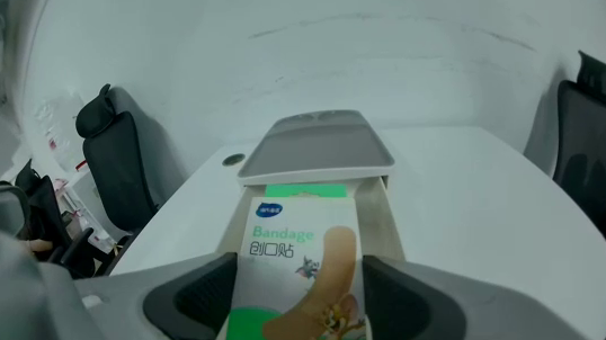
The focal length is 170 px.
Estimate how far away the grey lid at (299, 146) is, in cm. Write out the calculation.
Real size ≈ 20.1 cm
Edge pixels: (254, 150), (381, 141)
Apparent size = sqrt((381 - 254)^2 + (150 - 141)^2) = 127 px
Distance = focal length * real size / apparent size = 170 * 20.1 / 127 = 26.9 cm
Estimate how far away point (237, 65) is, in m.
0.440
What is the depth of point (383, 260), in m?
0.077
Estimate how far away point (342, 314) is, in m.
0.069
